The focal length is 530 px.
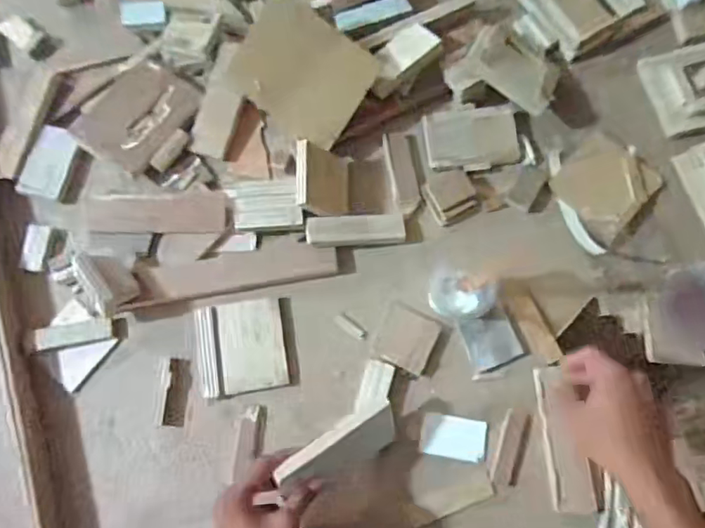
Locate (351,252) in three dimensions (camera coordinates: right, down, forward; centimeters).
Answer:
(-0.2, -1.5, 67.6)

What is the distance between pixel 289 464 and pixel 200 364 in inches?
7.22

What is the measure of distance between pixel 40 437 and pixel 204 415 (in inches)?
7.26

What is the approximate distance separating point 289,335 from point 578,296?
364 millimetres

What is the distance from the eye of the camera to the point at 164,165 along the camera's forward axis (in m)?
0.700

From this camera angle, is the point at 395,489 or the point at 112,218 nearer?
the point at 395,489

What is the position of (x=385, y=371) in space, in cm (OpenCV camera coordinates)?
(3.9, 12.7, 61.9)

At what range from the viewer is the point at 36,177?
2.269 feet

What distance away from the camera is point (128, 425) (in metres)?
0.630

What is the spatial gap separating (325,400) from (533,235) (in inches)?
13.37

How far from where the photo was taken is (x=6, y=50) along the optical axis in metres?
0.751

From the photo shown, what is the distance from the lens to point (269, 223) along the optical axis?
64.5 centimetres

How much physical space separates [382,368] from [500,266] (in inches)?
7.95

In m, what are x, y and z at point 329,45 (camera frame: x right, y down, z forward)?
(-0.029, -0.273, 0.659)

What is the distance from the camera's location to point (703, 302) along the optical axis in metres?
0.631

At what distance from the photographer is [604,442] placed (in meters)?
0.476

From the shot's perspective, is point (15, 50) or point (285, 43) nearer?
point (285, 43)

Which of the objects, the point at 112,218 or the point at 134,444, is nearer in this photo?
the point at 134,444

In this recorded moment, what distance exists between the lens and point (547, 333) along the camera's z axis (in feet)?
2.112

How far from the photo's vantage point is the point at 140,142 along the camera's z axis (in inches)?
27.08

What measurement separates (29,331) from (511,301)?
0.587 meters
